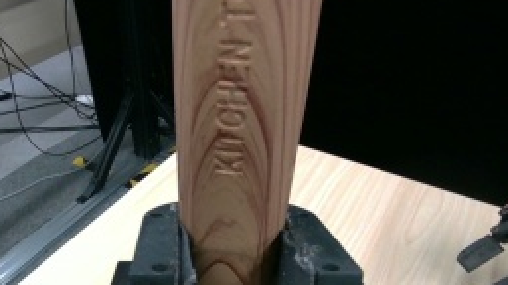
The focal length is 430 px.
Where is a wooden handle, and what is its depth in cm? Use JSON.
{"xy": [246, 10], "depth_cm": 7.1}
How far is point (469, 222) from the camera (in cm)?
53.8
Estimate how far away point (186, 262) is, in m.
0.088
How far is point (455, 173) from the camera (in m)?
1.001
